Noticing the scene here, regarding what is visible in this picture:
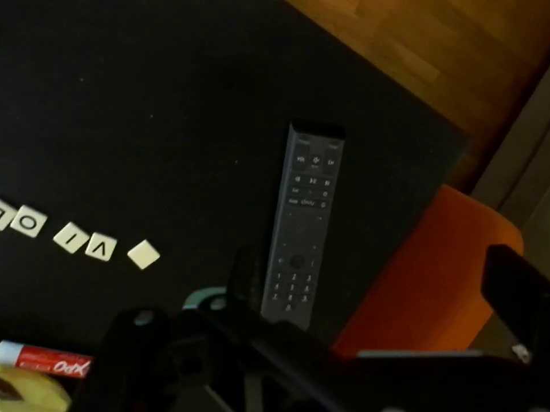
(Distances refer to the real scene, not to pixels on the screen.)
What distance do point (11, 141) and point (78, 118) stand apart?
4.8cm

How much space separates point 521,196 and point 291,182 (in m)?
0.950

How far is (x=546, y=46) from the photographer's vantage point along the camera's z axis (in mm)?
1340

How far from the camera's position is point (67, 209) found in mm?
332

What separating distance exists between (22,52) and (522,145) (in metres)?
1.212

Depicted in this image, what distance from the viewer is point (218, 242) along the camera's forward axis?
36.4cm

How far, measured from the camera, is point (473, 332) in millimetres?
765

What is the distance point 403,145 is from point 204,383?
296 millimetres

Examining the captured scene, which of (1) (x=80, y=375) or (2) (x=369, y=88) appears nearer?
(2) (x=369, y=88)

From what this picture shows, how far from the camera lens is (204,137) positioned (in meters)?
0.333

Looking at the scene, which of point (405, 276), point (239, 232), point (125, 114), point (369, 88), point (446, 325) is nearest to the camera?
point (125, 114)

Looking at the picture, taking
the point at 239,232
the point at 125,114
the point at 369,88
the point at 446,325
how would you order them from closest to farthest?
the point at 125,114
the point at 369,88
the point at 239,232
the point at 446,325

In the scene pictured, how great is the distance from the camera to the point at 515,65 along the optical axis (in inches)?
53.09

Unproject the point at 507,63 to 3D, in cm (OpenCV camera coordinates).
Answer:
(76.1, -46.6, 134.3)

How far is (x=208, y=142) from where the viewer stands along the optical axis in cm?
33.5

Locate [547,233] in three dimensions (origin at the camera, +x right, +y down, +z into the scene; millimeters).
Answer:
(667, 66, 997)

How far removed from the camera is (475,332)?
2.509 ft

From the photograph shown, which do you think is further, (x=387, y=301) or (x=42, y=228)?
(x=387, y=301)

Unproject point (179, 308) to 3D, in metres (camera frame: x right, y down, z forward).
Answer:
(-0.084, 0.092, 0.378)

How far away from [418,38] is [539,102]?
39.7 cm

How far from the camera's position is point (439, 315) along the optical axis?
30.43 inches

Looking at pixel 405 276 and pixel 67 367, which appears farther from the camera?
pixel 405 276

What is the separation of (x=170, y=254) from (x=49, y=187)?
4.10 inches
